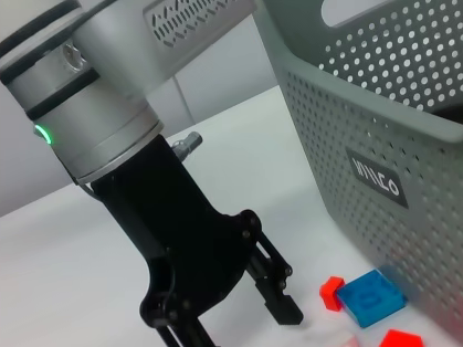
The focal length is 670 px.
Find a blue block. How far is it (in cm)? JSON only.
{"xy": [371, 297], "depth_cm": 41.5}
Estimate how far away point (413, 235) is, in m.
0.35
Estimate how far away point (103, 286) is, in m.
0.57
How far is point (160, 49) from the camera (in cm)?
31.8
